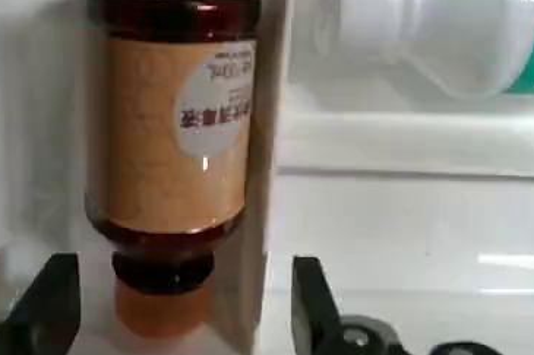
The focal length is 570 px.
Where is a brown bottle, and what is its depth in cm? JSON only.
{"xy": [171, 43], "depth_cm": 12.8}
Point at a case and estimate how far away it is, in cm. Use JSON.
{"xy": [512, 222], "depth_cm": 19.7}
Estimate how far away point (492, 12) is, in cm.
13.0
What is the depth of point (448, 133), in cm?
17.7
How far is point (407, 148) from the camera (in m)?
0.166
